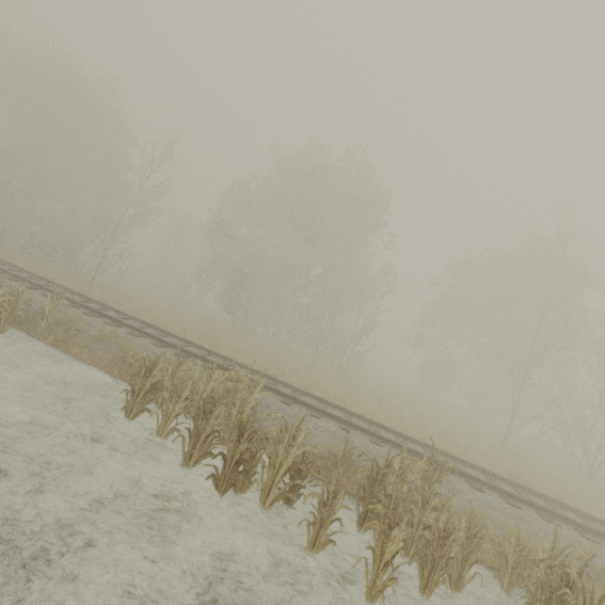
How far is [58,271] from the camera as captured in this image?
23.3m

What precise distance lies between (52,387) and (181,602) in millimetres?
6294

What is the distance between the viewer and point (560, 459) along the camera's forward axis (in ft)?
77.1

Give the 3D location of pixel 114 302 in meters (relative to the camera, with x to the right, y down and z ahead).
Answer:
(-9.96, -0.02, 18.43)

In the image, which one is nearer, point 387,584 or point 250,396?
point 387,584

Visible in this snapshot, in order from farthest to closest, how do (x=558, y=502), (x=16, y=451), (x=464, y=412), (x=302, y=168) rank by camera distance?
1. (x=464, y=412)
2. (x=302, y=168)
3. (x=558, y=502)
4. (x=16, y=451)

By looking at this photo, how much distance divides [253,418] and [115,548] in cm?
492

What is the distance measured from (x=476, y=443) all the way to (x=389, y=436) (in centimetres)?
980

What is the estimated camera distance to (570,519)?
945cm

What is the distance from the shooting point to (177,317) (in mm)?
21684

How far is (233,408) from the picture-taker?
833 centimetres

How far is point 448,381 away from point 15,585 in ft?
107

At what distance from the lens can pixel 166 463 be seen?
7.05m

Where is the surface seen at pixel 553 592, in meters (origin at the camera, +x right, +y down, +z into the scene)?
(3.90, 4.50, 5.31)

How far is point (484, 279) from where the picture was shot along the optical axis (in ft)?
99.0

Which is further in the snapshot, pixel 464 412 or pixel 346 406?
pixel 464 412

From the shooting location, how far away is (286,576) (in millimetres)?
5274

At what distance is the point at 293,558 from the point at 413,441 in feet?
24.2

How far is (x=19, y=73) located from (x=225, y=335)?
1056 inches

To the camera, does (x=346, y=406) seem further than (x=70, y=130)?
No

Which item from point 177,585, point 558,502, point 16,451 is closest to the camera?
point 177,585

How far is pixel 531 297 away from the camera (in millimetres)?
25798
